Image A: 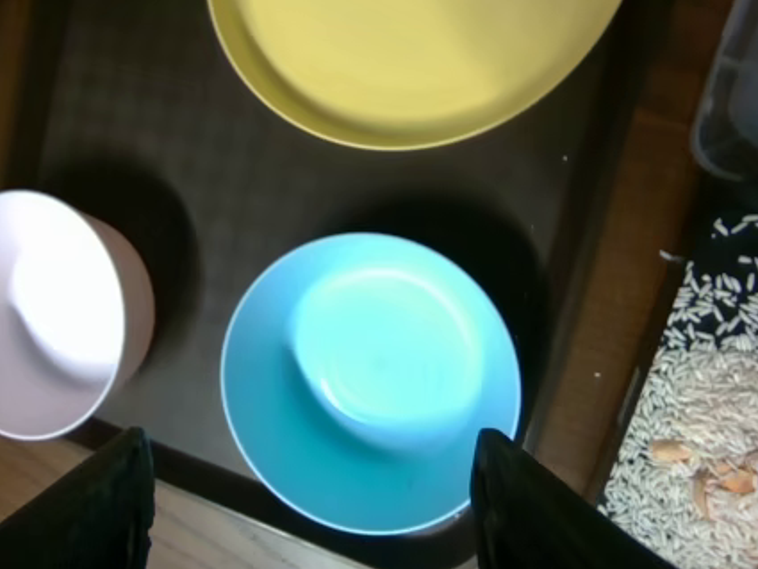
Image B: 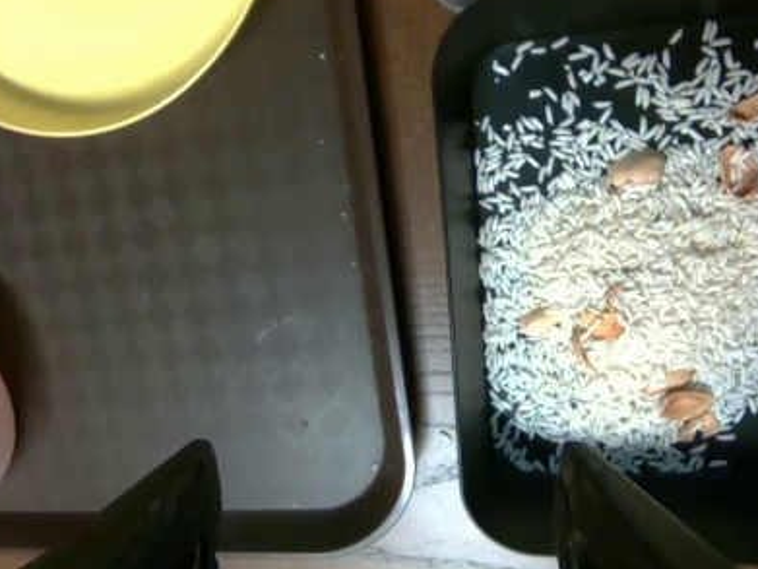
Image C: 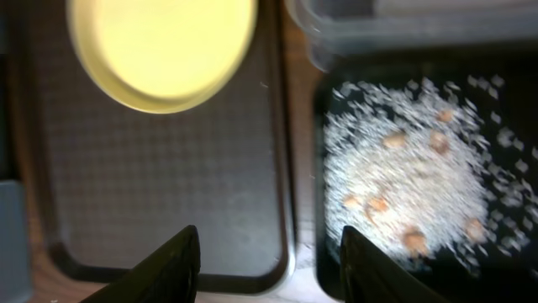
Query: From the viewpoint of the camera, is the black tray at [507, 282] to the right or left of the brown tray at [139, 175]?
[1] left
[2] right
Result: [2]
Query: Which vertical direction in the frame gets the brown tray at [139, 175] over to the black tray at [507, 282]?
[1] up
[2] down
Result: [2]
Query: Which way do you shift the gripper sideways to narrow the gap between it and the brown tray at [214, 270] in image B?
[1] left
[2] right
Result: [1]
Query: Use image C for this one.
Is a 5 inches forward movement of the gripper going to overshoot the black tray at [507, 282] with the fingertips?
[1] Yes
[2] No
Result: [1]
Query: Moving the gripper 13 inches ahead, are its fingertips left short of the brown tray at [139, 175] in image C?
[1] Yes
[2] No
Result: [2]
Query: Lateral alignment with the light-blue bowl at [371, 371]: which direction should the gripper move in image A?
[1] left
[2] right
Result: [2]
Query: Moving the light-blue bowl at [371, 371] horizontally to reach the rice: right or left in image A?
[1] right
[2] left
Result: [1]
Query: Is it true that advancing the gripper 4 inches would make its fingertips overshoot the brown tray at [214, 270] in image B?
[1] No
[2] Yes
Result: [1]
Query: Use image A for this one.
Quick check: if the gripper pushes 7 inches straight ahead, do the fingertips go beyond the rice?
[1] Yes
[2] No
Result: [1]
